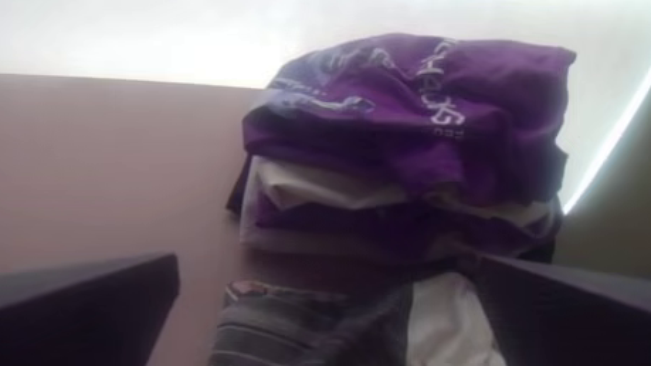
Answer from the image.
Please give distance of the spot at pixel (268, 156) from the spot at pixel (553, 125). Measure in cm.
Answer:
Approximately 24.7 cm.
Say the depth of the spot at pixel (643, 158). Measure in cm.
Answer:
Around 84.5 cm.
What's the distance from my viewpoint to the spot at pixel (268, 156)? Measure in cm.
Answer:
I'd estimate 41.7 cm.
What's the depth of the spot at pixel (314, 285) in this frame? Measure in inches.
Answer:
Its depth is about 18.4 in.
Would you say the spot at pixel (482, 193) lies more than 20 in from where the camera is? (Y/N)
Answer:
N
